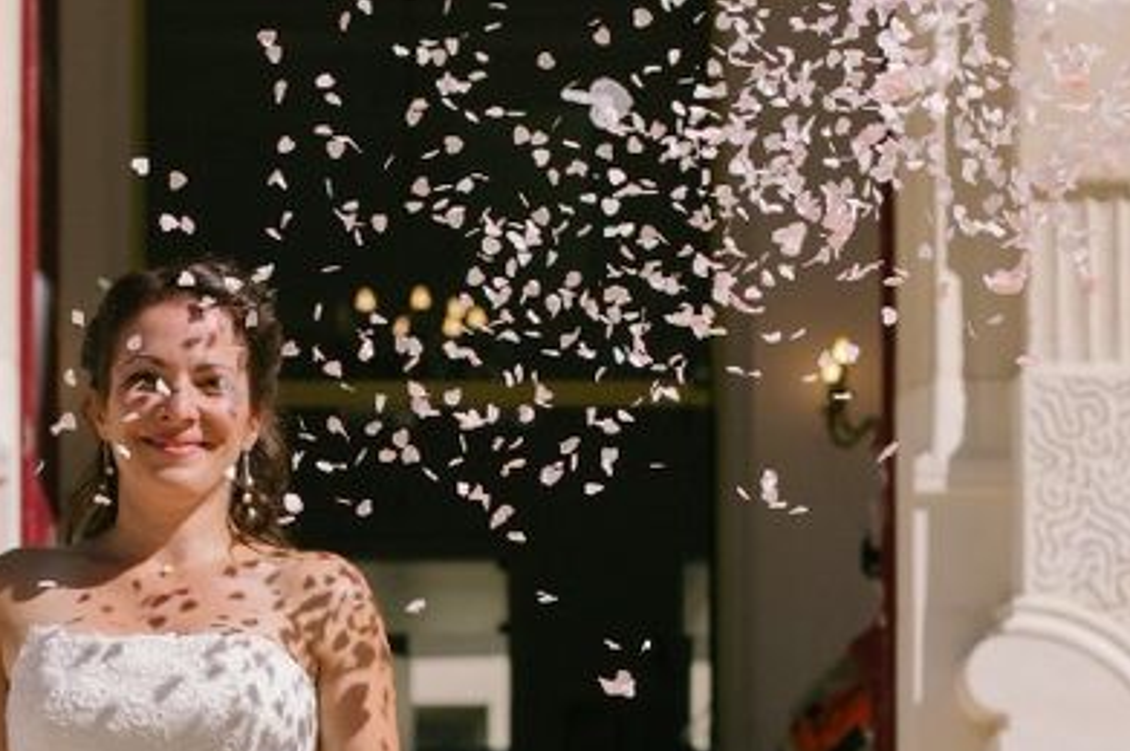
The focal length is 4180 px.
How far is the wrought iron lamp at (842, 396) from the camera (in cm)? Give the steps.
Edges: (834, 340), (865, 443)
Physical size ~ 32.6 cm
Apparent size = sqrt((865 - 834)**2 + (443 - 340)**2) = 108 px
Depth = focal length * physical size / apparent size = 4180 * 32.6 / 108 = 1261.7 cm
